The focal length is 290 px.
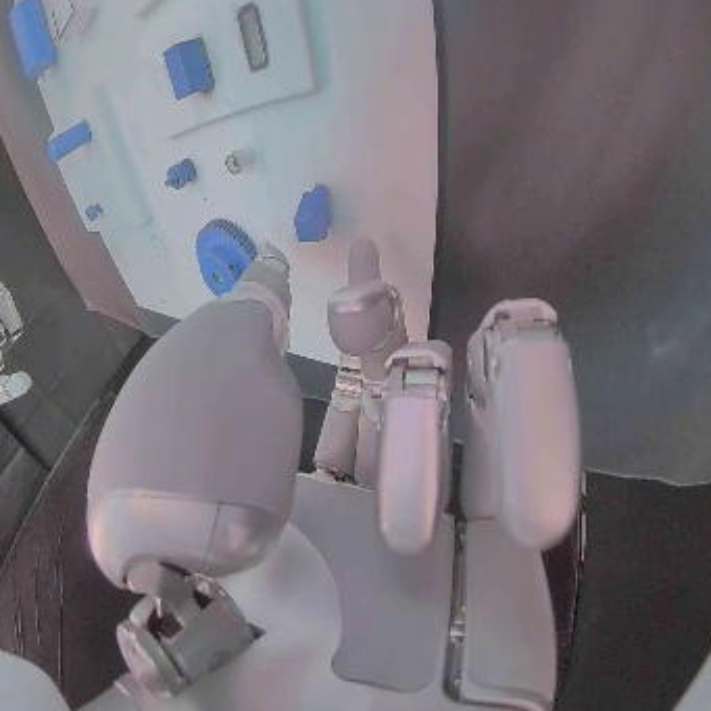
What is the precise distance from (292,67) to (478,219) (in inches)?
4.04

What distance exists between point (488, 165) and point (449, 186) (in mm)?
20

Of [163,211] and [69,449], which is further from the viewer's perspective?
[69,449]

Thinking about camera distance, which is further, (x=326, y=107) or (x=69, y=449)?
(x=69, y=449)

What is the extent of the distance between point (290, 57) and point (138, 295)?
36.0 cm

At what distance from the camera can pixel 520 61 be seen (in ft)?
0.255

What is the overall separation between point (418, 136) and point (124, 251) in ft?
1.128

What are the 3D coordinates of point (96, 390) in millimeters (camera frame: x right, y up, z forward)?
(-1129, -162, 914)

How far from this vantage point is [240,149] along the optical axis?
129mm

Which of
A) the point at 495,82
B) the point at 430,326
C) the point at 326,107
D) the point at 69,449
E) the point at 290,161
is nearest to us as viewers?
the point at 495,82

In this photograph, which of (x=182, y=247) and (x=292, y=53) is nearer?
(x=292, y=53)

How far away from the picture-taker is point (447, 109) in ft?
0.326

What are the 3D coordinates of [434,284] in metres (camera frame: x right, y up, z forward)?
(0.046, 0.032, 0.158)

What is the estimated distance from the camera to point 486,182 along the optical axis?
0.375ft

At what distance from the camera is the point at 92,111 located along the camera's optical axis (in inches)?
4.77

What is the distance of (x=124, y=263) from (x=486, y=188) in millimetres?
396

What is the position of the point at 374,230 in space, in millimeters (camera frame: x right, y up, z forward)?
(11, 53, 144)

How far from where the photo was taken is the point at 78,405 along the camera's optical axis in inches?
32.64

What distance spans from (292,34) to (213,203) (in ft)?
0.378

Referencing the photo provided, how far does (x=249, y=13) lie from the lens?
0.259 feet

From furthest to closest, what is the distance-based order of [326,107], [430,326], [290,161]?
1. [430,326]
2. [290,161]
3. [326,107]

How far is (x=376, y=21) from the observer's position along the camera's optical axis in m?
0.079

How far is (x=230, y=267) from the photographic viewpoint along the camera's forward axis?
17.7 cm
